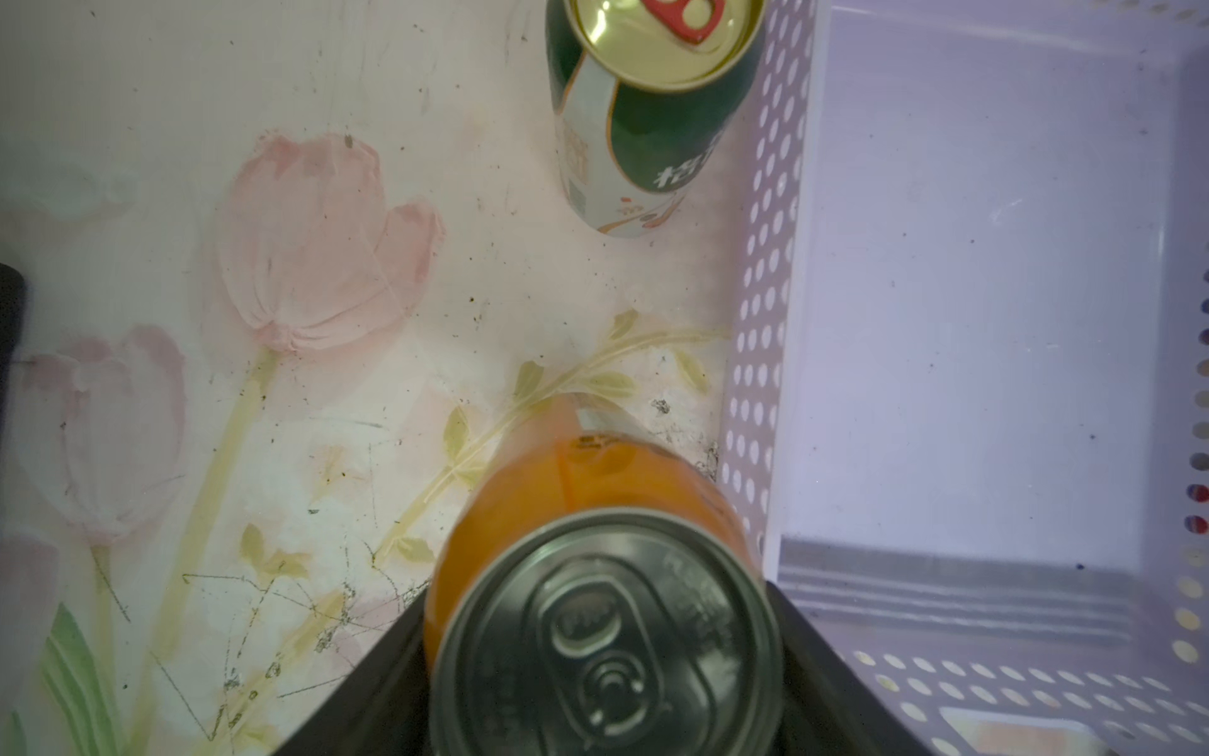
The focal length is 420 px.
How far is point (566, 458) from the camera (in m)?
0.077
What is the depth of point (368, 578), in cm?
21.7
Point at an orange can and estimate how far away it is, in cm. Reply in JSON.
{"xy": [602, 639], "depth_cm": 6.6}
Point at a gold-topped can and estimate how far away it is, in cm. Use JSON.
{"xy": [652, 64], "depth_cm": 11.2}
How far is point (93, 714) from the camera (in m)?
0.211
